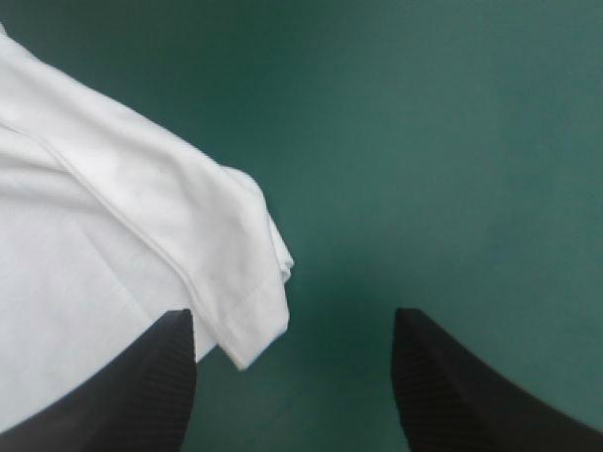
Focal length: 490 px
What is the projected distance from the fingertips to the T-shirt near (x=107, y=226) along the approach direction? Round it.
Answer:
5 inches
Give the lateral move that would center the gripper on the T-shirt. Round it.
Answer:
4 inches left
